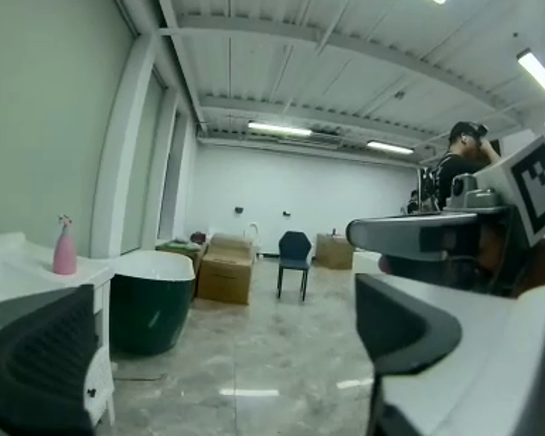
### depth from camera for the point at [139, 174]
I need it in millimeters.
1990 millimeters

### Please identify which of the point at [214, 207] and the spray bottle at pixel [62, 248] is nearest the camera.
the spray bottle at pixel [62, 248]

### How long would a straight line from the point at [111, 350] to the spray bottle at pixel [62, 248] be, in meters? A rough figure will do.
1.02 meters

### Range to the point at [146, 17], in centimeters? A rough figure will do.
107 centimeters

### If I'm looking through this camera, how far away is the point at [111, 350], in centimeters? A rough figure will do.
106 centimeters

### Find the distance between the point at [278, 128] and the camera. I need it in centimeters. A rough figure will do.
354 centimeters

